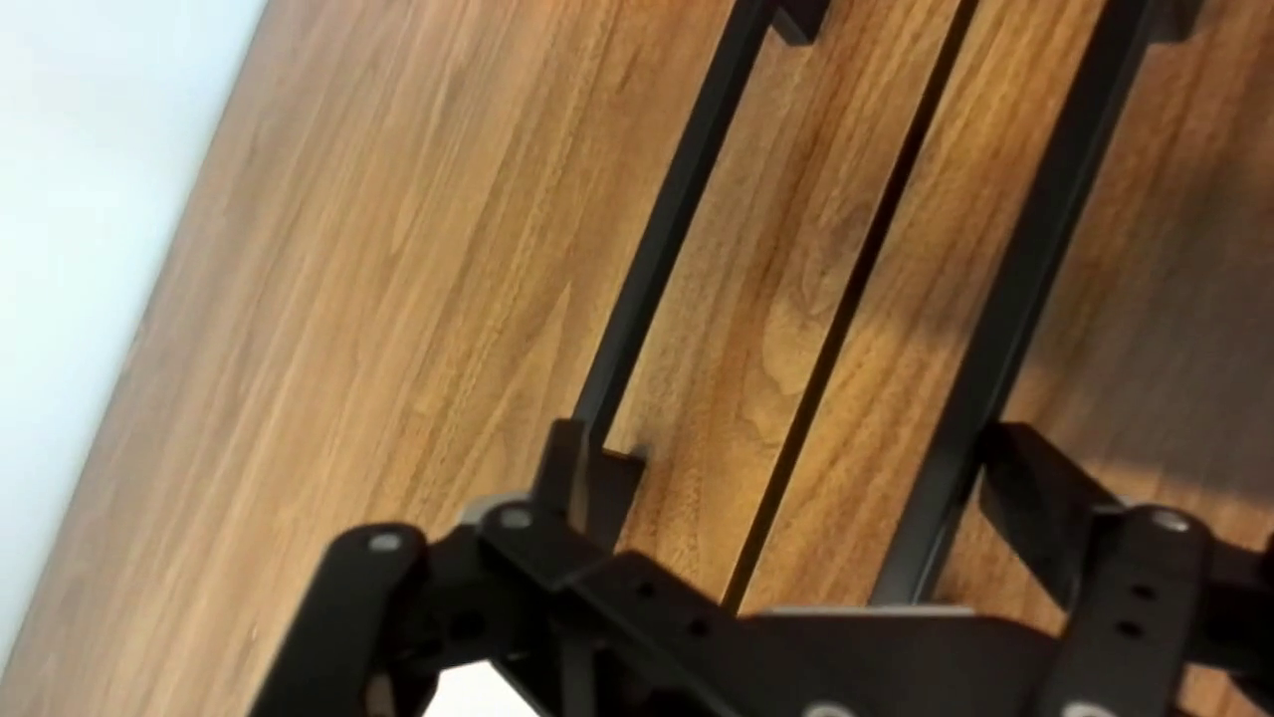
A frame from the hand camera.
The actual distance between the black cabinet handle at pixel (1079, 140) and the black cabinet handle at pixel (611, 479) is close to fifteen centimetres.
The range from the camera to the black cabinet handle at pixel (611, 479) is twenty-three centimetres.
